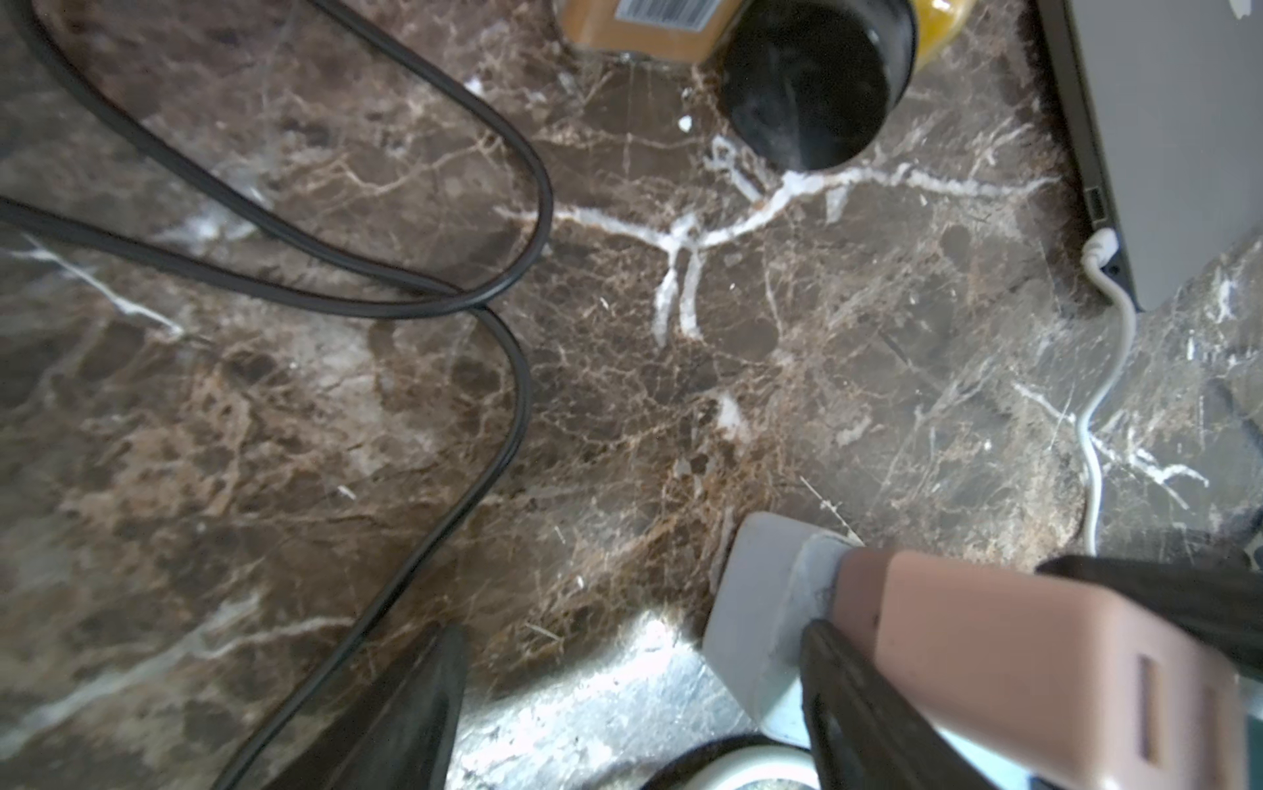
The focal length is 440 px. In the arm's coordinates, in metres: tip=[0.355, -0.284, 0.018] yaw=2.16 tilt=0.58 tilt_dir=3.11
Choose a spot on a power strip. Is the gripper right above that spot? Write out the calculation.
Power strip: at (751, 603)
Spot straight below the gripper: (601, 609)
Error right in the image ≈ 0.032 m
Error up in the image ≈ 0.003 m
Image right, in the arm's axes = (cos(yaw), sin(yaw)) = (cos(2.16), sin(2.16)) = (-0.556, 0.831)
Image up, in the arm's axes = (-sin(yaw), cos(yaw)) = (-0.831, -0.556)
Move = error right * image right + error up * image up = 0.032 * (-0.556, 0.831) + 0.003 * (-0.831, -0.556) = (-0.020, 0.025) m
Target = tip + move = (0.355, -0.284) + (-0.020, 0.025) = (0.335, -0.259) m
Distance to move = sqrt((-0.020)^2 + 0.025^2) = 0.032 m
Lined up (within 0.02 m)? 0.032 >= 0.02, so no
